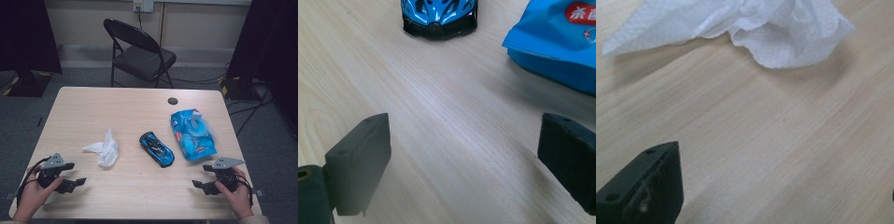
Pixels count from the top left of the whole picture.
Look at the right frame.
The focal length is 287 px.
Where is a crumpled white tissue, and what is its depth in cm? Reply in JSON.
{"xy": [745, 17], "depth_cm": 16.8}
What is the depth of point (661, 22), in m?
0.15
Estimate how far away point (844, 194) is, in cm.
13.2
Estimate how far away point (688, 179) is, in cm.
12.6
